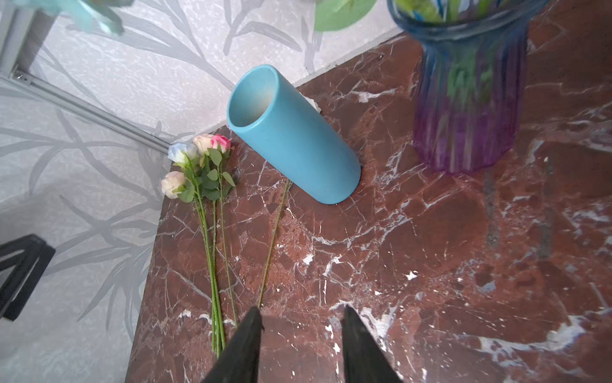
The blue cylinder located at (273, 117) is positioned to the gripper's left.
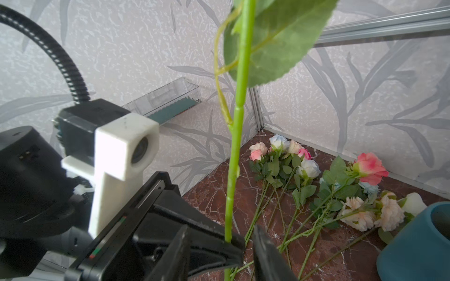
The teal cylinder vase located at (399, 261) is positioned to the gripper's right.
